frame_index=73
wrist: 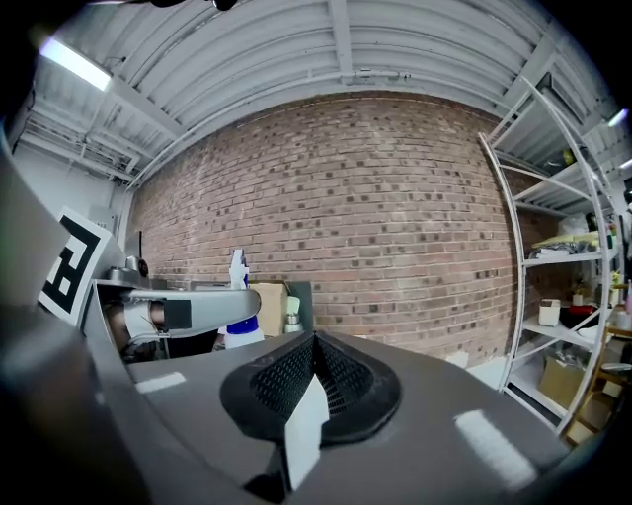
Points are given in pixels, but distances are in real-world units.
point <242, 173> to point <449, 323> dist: 1.591 m
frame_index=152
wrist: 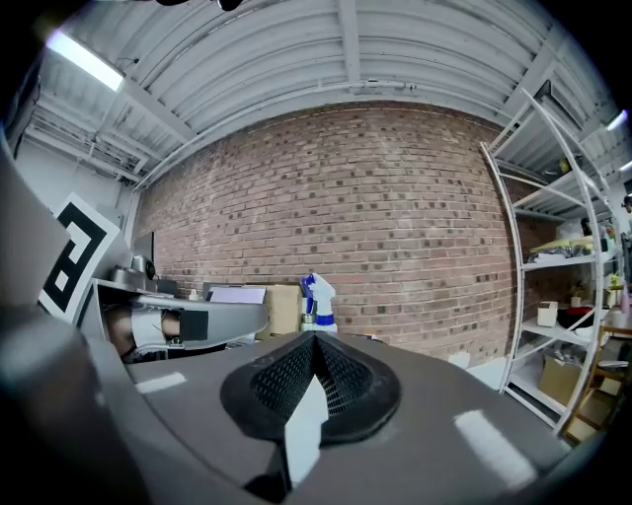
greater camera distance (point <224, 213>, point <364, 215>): point <224, 213>
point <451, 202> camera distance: 0.712 m
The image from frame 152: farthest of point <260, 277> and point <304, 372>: point <260, 277>
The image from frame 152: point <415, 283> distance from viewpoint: 0.711 m
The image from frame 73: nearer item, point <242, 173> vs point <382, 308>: point <382, 308>
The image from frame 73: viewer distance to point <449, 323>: 0.604 m
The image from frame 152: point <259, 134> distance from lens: 1.044 m
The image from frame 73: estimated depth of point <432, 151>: 0.702 m
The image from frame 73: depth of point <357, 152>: 0.784 m
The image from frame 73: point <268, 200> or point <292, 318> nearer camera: point <292, 318>
